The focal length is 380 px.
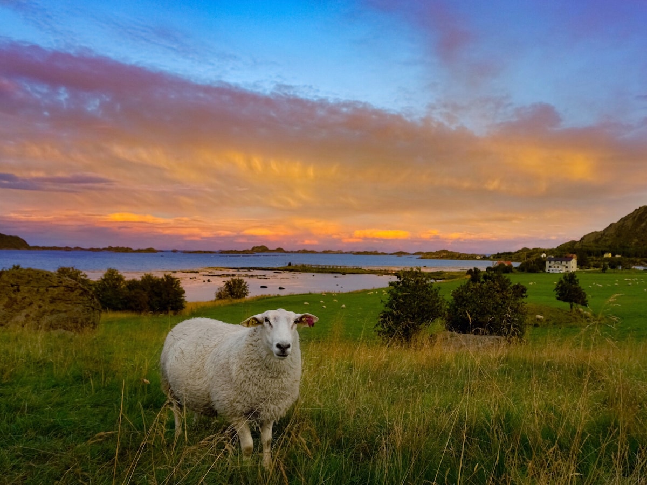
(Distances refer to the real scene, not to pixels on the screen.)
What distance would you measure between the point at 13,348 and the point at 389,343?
820 cm

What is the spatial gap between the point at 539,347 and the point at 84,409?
34.3 ft

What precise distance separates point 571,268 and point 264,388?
244ft

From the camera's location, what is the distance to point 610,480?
313 centimetres

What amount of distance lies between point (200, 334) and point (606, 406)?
529 centimetres

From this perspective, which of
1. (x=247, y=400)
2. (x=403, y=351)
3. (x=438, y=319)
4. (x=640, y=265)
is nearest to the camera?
(x=247, y=400)

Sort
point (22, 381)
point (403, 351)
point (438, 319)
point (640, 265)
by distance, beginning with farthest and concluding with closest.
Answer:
point (640, 265) → point (438, 319) → point (403, 351) → point (22, 381)

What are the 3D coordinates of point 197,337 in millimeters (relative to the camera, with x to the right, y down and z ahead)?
(-1664, 1245, 5031)

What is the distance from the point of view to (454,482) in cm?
317

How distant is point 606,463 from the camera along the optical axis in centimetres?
357

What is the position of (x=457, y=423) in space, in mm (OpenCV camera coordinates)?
(1452, 1967, 4145)

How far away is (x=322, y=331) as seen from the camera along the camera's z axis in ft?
56.3

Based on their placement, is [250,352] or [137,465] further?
[250,352]

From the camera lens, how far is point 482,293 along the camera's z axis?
11.9 meters

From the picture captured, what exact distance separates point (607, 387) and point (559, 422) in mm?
2033

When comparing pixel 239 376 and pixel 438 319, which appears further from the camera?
pixel 438 319

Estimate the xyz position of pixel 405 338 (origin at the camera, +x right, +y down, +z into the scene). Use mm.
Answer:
(2474, 2898, 11578)

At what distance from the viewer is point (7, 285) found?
12.2 meters

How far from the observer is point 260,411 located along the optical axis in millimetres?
3951

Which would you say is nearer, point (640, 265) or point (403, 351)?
point (403, 351)

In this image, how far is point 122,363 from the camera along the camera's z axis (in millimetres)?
6434

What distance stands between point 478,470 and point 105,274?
3252 centimetres

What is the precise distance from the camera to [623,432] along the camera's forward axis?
3.78m
